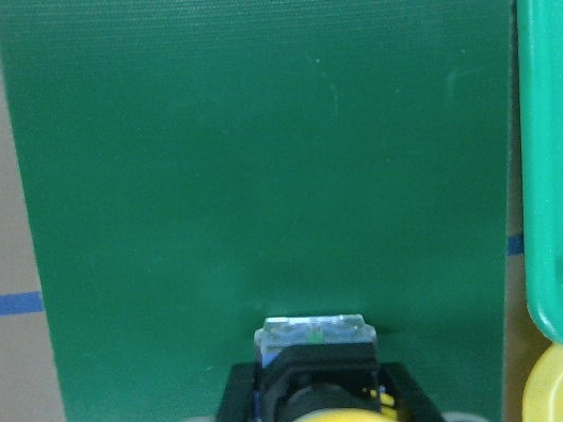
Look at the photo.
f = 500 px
How far does the spot at pixel (529,408) lie from the point of view of this shot? Reply in plain English.
Estimated at 21.7 centimetres.

Report the depth value at the spot at pixel (330,182). Reply in plain English.
The depth is 15.2 centimetres.

How far is the spot at pixel (529,408) away from the spot at pixel (135,126)? Reply in plain English.
About 20.2 centimetres.

which of the spot at pixel (255,3) and the spot at pixel (468,344) does the camera see from farther away
Reply in plain English.
My answer is the spot at pixel (468,344).

